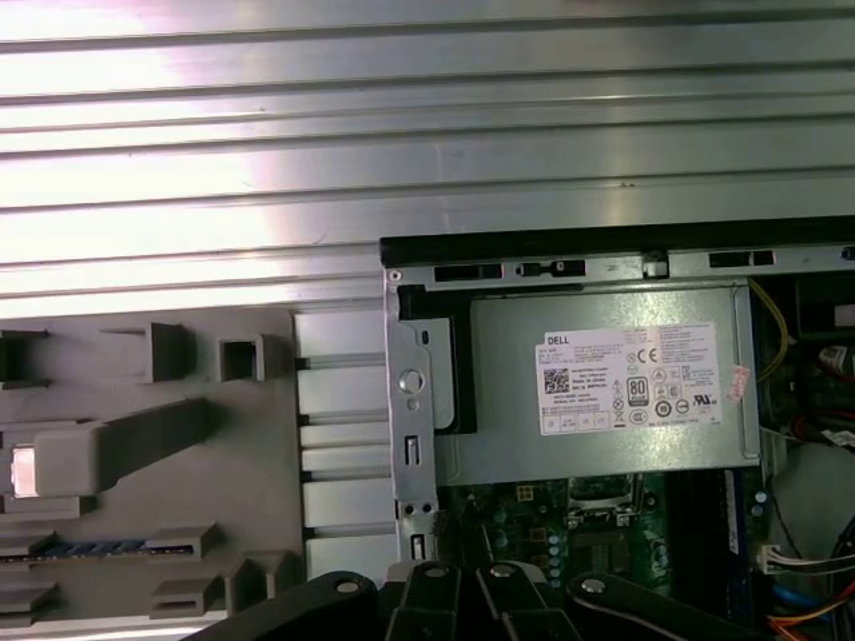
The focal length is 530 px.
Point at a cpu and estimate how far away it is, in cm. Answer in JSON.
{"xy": [20, 470], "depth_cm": 35.1}
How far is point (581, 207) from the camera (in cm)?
38.4
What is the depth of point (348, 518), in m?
0.373
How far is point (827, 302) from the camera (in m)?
0.228
